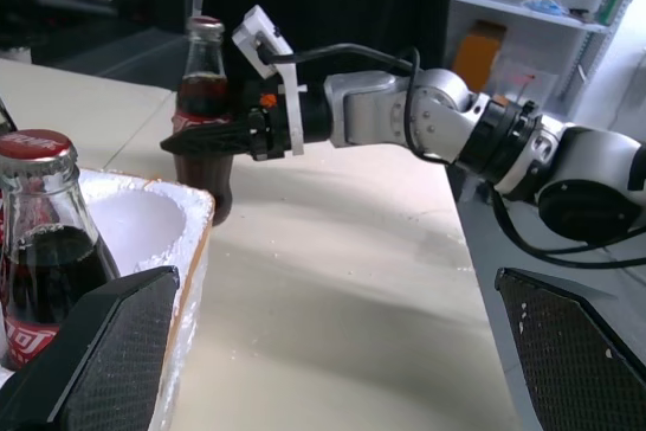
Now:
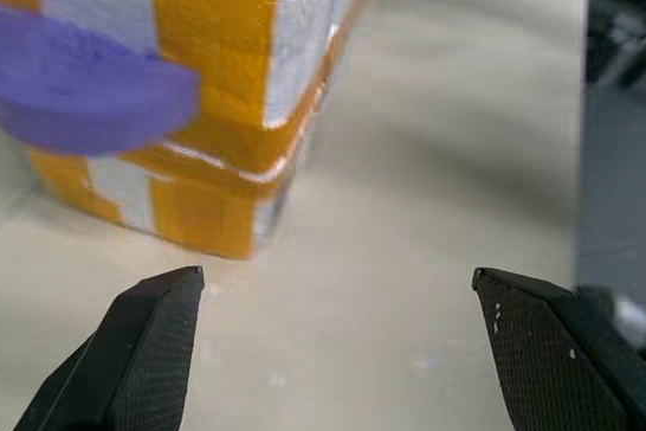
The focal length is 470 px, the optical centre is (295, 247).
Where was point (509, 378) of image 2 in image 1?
on the gripper
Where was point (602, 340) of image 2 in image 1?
on the gripper
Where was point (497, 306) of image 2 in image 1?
on the gripper
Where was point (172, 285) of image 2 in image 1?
on the gripper
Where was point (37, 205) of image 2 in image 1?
out of view
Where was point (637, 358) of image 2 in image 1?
on the gripper
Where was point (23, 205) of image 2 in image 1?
out of view
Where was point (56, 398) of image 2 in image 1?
on the gripper
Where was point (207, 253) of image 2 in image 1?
out of view
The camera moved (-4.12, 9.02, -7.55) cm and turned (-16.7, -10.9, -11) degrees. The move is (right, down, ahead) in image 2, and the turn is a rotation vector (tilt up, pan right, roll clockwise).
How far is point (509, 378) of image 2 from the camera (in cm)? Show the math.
In image 1: it moves with the camera, so can't triangulate
Depth ≈ 8.8 cm
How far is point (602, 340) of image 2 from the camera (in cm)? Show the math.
In image 1: it moves with the camera, so can't triangulate
Depth ≈ 6.8 cm
